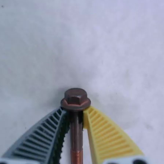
Query: Estimate the distance between the camera and the white worktop near <141, 46>. Roughly is fine. Spell it out.
Result: Five inches
Query: Can you tell if the copper-brown hex-head bolt near <76, 101> is closer to the camera than the point at <93, 147>? Write 1 for yes and 0 for no.
Result: 0
Query: Is the point at <159, 141> less than 3 inches out from the lens? Write 1 for yes and 0 for no.
Result: 0
